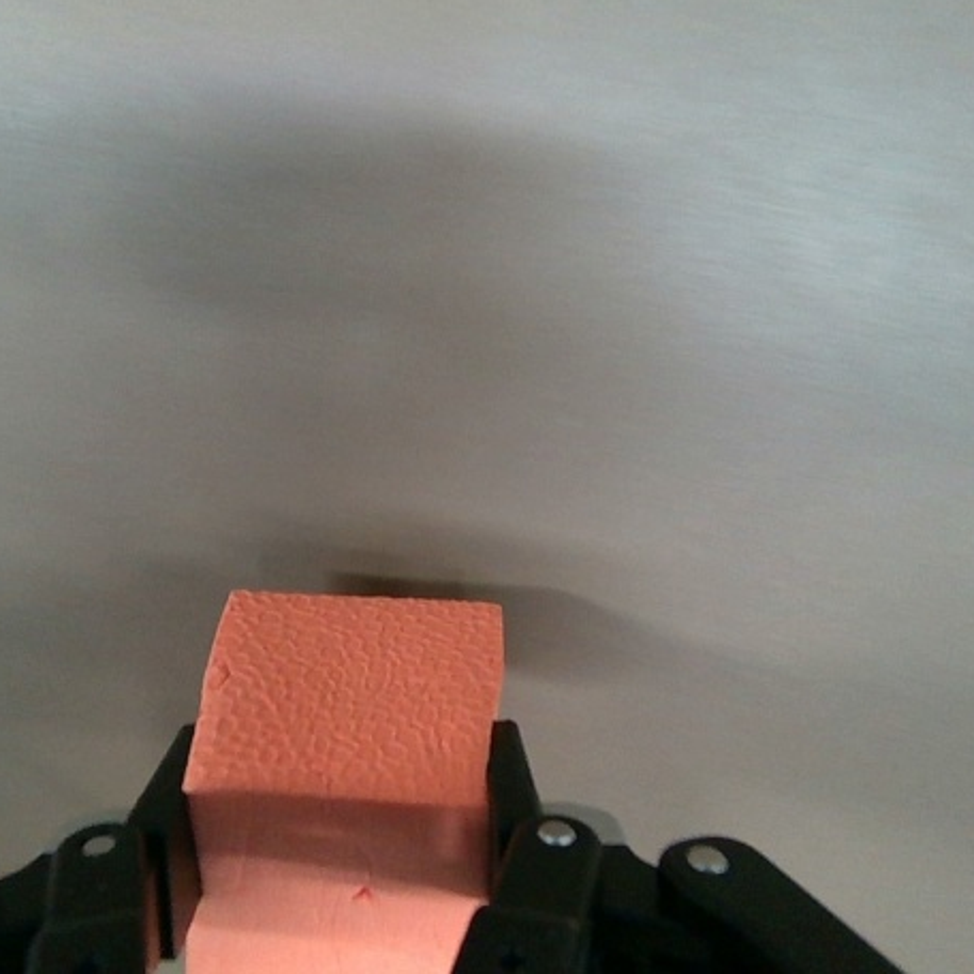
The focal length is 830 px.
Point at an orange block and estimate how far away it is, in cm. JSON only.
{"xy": [336, 772], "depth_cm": 13.9}
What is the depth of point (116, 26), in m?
0.18
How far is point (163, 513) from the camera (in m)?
0.21
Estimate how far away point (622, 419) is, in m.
0.19
